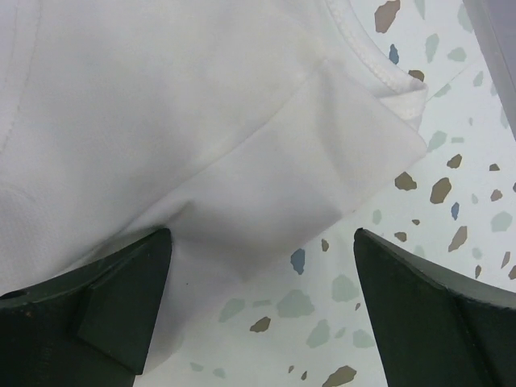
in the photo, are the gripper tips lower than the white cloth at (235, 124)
Yes.
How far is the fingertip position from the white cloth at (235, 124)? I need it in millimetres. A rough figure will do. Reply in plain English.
From the fingertips, the distance to the white cloth comes to 55 mm.
